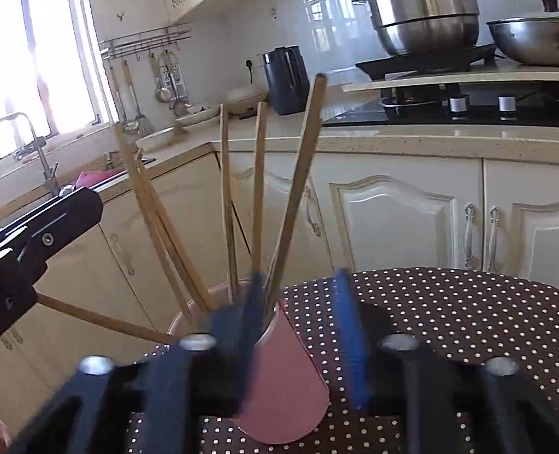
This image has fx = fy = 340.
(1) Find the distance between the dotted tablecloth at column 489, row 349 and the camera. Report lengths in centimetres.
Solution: 24 cm
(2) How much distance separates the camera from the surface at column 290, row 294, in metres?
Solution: 0.40 m
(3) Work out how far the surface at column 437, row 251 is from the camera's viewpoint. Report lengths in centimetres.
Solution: 62 cm
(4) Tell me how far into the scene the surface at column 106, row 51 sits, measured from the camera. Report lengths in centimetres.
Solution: 121 cm
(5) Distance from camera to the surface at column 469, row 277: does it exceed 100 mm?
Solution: Yep
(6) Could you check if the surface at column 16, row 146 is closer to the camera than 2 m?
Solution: Yep
